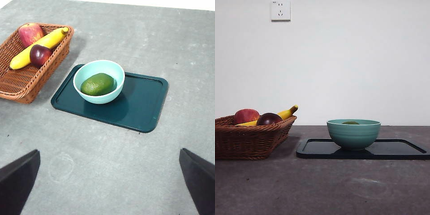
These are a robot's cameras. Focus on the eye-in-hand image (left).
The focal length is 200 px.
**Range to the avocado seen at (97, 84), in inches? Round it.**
18 inches

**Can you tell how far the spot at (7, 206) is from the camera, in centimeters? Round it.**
9 centimeters

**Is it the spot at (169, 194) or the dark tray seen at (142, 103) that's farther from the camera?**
the dark tray seen at (142, 103)

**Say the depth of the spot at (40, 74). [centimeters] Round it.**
51 centimeters

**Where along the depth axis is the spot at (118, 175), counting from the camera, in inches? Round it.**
15 inches

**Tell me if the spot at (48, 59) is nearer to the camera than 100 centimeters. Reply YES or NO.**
YES

